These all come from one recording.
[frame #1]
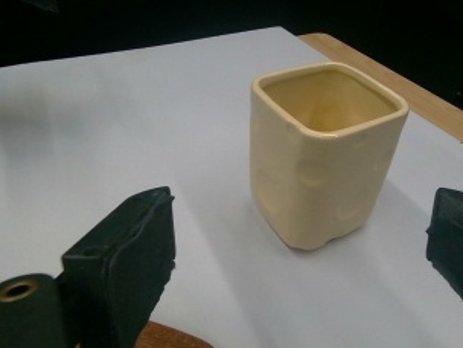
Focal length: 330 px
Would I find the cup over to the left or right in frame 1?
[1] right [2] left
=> [1]
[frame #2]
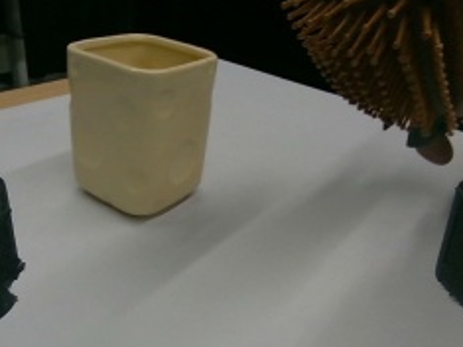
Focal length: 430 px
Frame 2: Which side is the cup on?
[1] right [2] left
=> [2]
